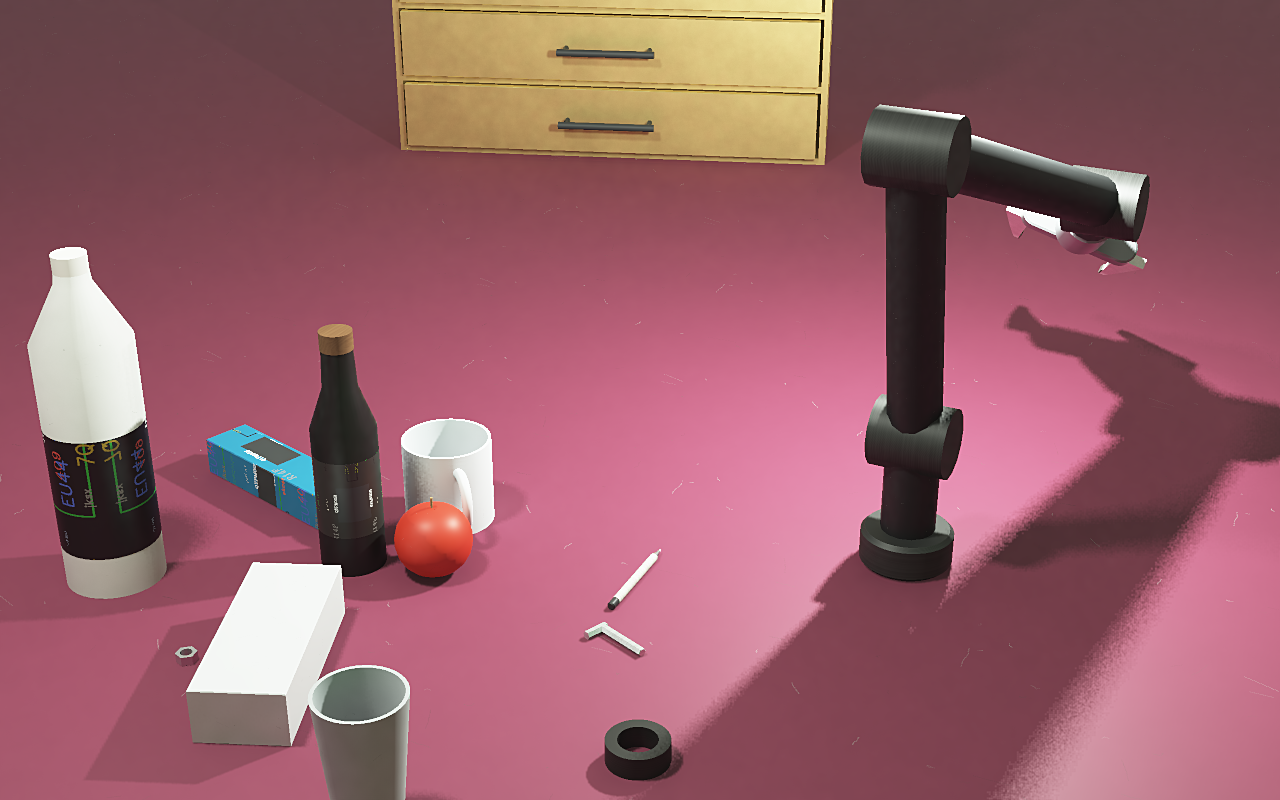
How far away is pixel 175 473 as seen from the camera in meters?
1.739

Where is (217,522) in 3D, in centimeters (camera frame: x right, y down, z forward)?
(-40.7, 11.8, 164.8)

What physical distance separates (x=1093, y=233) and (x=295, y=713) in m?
0.875

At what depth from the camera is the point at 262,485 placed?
1679mm

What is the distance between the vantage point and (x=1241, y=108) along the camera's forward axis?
295.3 centimetres

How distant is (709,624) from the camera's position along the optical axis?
148.5cm

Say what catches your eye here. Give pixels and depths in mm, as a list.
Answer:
- hex key (614,637): 1458 mm

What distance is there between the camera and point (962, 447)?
179.0cm

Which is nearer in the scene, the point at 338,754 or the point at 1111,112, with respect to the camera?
the point at 338,754

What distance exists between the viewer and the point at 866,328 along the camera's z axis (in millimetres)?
2078

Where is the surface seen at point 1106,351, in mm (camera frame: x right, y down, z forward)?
(550, -57, 2015)

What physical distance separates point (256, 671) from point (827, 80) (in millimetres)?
1566

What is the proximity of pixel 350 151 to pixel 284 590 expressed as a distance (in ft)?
4.639

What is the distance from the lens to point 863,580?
1.551 metres

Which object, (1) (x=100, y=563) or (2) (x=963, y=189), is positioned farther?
(1) (x=100, y=563)

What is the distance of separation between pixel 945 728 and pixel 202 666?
23.09 inches

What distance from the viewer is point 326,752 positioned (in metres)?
1.194
